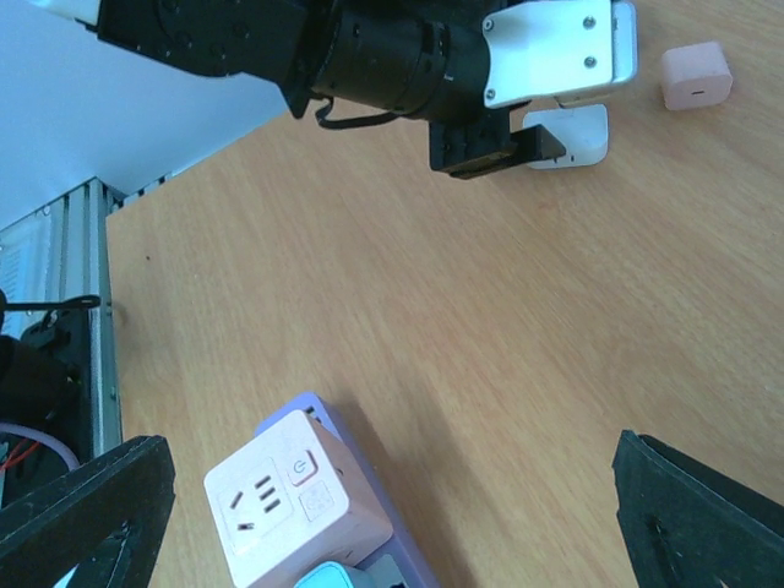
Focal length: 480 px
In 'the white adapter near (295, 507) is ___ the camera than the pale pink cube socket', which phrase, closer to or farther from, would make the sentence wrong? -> Farther from.
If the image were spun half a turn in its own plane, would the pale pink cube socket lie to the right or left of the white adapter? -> Left.
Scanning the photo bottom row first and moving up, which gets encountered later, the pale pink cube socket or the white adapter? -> The pale pink cube socket.
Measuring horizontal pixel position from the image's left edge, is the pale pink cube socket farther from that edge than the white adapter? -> Yes.
